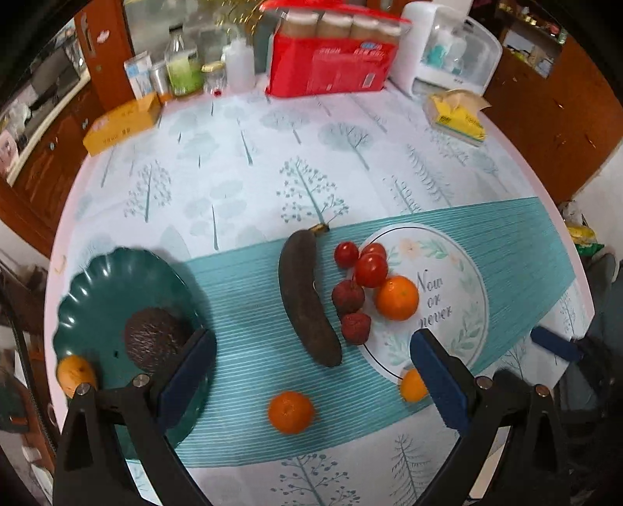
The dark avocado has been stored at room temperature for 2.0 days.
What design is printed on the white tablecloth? The tablecloth is printed with trees in muted blue-green and grey tones.
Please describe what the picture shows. A robot gripper is positioned over a kitchen table where assorted produce and two plates are arranged on a patterned tablecloth and a teal runner.
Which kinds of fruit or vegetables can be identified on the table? Banana, avocado, oranges, tomatoes, lychees
Give the depth of the dark avocado at column 154, row 341 relative to the camera. I need it in millimetres. No need to be exact. Digits only. 159
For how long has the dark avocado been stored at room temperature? 2.0 days
Where along the depth axis is the mandarin at column 290, row 412, counting from the camera (millimetres)? No need to be exact. Digits only. 167
Report the depth value at the spot at pixel column 506, row 238. I need it in millimetres. No need to be exact. Digits only. 305
